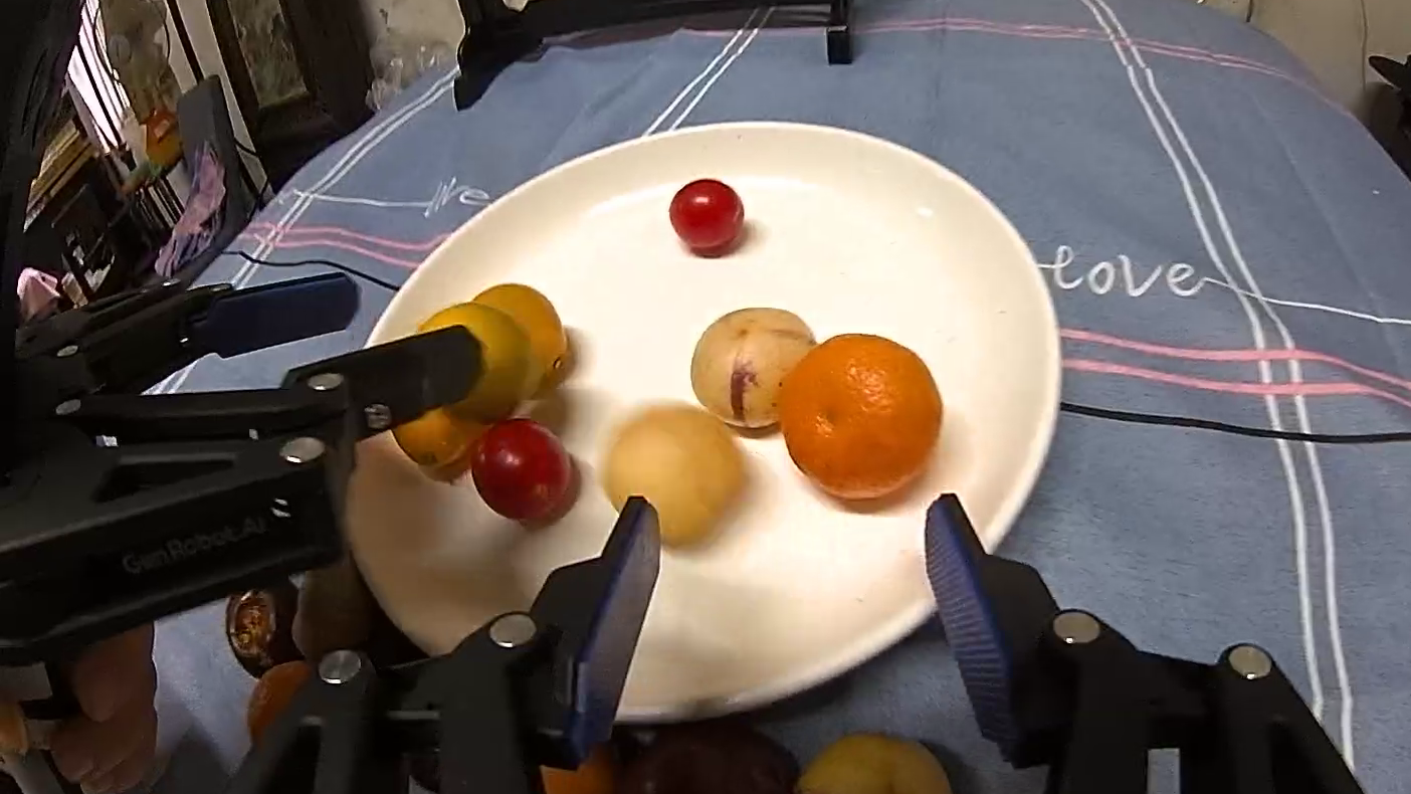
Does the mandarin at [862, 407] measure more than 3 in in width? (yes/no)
No

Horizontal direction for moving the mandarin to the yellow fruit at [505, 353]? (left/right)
Left

